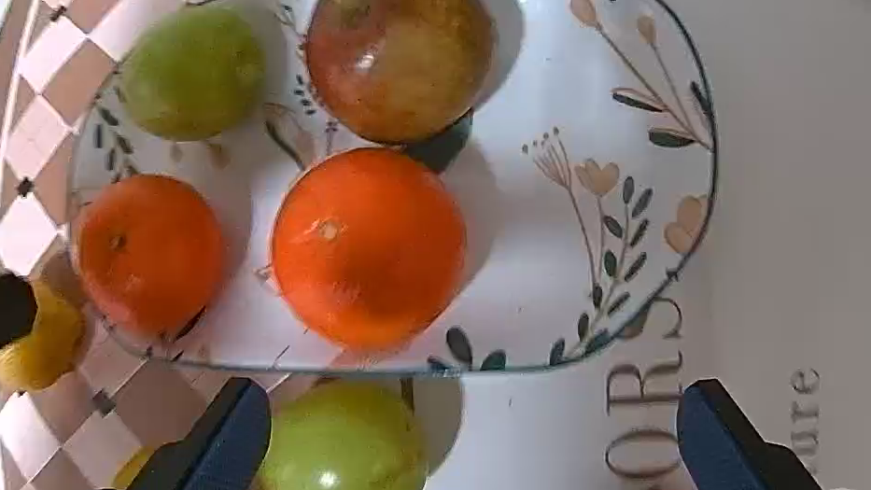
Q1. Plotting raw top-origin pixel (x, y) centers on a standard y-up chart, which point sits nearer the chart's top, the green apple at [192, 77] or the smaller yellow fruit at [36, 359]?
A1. The smaller yellow fruit

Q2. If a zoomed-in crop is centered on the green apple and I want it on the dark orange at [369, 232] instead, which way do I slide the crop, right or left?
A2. Right

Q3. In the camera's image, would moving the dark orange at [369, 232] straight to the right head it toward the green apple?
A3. No

